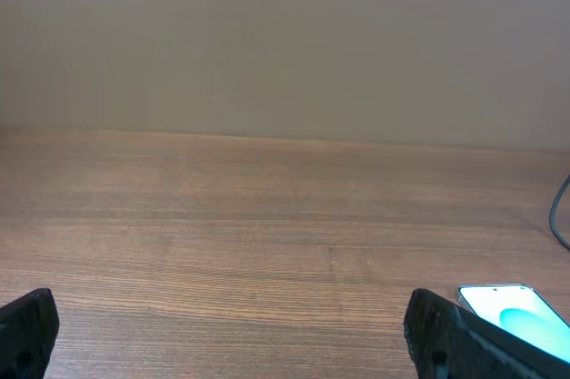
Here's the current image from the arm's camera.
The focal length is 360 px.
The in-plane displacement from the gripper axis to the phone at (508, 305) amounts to 24 cm right and 16 cm down.
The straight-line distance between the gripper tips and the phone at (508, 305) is 33 cm.
